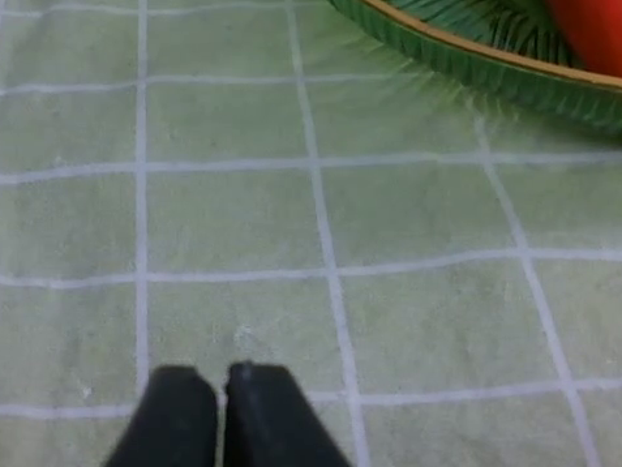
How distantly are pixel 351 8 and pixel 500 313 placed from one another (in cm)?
10.0

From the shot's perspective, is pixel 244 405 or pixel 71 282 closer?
pixel 244 405

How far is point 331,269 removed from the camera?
29.9 cm

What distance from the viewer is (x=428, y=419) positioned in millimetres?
269

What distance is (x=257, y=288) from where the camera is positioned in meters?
0.293

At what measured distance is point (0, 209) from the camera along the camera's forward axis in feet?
1.010

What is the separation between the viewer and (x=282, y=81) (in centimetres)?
35.2

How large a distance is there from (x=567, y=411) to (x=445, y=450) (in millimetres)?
30

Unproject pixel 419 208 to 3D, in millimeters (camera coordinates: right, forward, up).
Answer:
(28, 316, 7)

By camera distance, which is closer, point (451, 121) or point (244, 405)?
point (244, 405)

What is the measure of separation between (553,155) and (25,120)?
0.150 meters

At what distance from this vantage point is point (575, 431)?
268mm

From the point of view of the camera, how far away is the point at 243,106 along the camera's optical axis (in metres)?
0.343

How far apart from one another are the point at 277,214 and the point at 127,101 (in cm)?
6.4

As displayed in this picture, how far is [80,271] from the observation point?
293 mm

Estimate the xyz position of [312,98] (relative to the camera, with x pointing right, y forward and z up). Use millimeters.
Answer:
(0, 348, 40)

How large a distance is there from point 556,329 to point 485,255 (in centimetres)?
2.7

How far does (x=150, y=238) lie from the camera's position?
0.303 meters

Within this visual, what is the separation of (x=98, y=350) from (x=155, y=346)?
0.045ft

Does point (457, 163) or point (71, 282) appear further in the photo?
point (457, 163)

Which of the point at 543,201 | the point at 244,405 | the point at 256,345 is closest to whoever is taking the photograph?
the point at 244,405

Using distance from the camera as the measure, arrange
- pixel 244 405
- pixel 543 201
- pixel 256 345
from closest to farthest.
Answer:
1. pixel 244 405
2. pixel 256 345
3. pixel 543 201

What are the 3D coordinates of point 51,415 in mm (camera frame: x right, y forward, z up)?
(-58, 263, -41)
